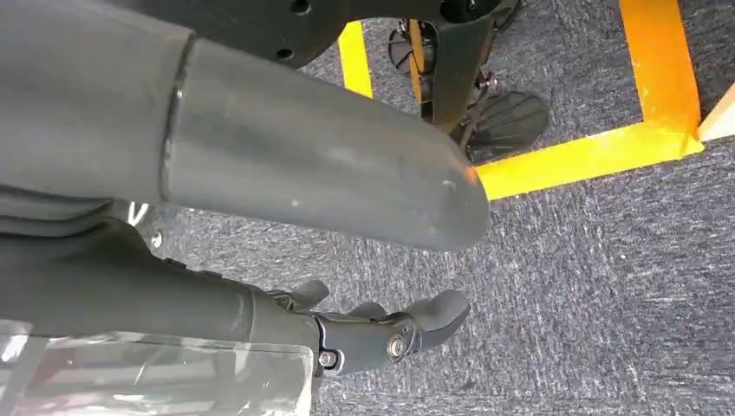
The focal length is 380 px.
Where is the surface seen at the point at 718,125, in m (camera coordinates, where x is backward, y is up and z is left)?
(-0.384, 0.089, -0.361)

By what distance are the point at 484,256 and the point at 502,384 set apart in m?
0.18

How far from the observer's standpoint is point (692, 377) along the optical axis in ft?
1.41

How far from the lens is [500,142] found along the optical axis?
1.805 ft

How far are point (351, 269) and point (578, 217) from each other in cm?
37.8

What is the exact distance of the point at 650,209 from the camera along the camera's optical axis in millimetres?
460

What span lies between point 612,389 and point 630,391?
1.9 centimetres

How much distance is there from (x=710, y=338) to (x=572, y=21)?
0.43 m

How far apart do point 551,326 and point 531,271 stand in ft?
0.25

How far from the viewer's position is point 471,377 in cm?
56.1

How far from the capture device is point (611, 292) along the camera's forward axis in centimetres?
47.6

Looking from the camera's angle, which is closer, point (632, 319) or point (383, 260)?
point (632, 319)

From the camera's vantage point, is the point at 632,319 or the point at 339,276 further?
the point at 339,276

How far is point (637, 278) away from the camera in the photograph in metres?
0.46

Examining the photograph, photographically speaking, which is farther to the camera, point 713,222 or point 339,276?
point 339,276

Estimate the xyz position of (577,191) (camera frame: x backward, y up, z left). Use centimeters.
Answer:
(-50.4, 2.7, -28.3)

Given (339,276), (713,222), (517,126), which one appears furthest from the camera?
(339,276)

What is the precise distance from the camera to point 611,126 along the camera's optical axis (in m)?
0.49

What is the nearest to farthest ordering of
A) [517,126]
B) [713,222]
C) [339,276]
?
[713,222], [517,126], [339,276]

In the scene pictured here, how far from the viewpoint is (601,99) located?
0.49 m

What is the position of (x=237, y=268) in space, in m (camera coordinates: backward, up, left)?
(-0.855, -0.131, 0.299)

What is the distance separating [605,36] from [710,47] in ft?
0.36

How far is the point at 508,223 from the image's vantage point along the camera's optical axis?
1.804ft
